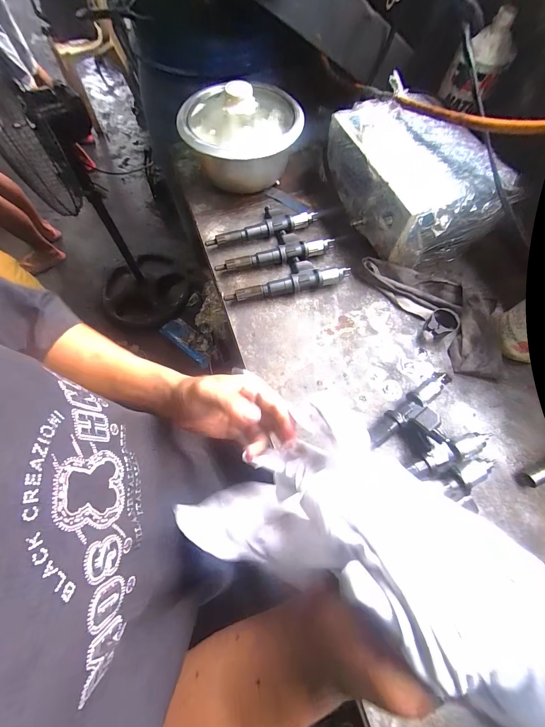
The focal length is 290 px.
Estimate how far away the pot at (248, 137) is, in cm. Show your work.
Opposite edges: (176, 129), (303, 129)
True size: about 23.9 cm
Apparent size = 303 - 176 = 127 px
Distance from the camera = focal length * true size / apparent size = 290 * 23.9 / 127 = 54.6 cm
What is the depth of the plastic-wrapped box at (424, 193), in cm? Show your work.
Opposite edges: (332, 183), (495, 183)
True size: about 28.3 cm
Apparent size = 495 - 332 = 163 px
Distance from the camera = focal length * true size / apparent size = 290 * 28.3 / 163 = 50.3 cm
